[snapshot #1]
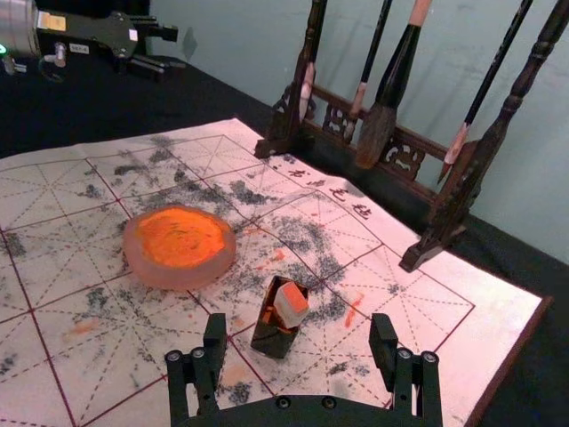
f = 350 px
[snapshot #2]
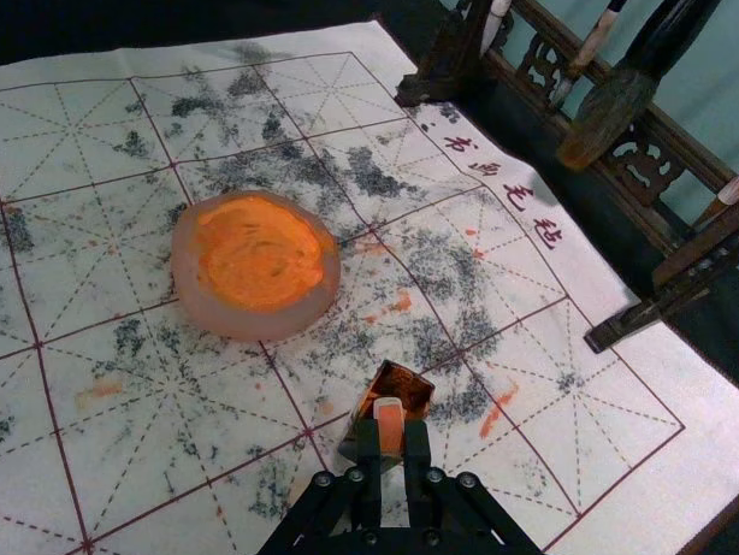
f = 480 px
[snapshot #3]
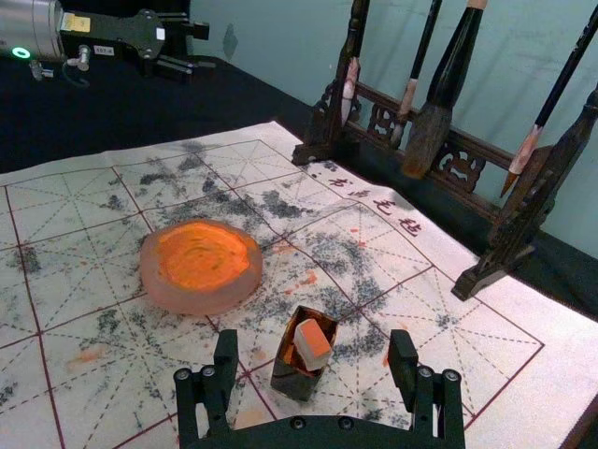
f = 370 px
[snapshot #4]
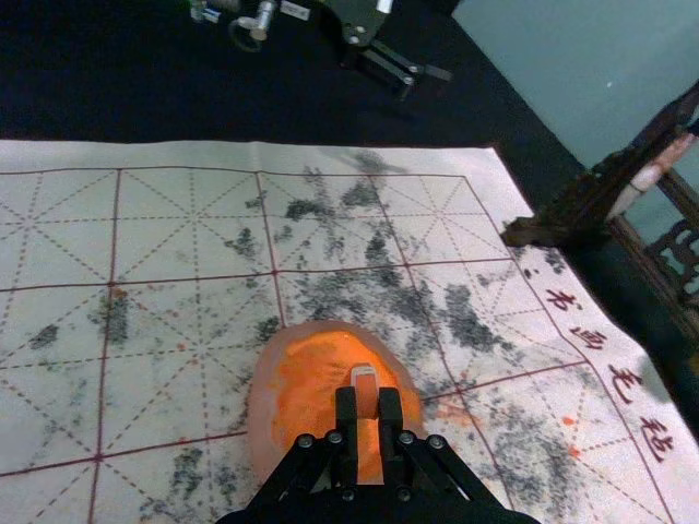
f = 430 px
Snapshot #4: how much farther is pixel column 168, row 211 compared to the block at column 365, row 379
about 13.9 centimetres
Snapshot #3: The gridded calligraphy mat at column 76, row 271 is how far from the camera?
about 28.2 centimetres
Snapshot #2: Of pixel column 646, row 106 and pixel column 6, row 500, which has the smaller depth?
pixel column 6, row 500
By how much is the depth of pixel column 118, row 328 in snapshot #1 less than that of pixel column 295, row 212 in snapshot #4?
8.8 centimetres
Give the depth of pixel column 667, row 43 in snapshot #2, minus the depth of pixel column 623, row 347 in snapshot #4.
-6.6 centimetres
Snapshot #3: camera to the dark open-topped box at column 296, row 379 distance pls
about 20.4 centimetres
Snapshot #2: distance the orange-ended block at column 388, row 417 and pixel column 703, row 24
about 24.2 centimetres
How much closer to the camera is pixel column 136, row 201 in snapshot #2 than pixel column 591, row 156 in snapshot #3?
6.0 centimetres
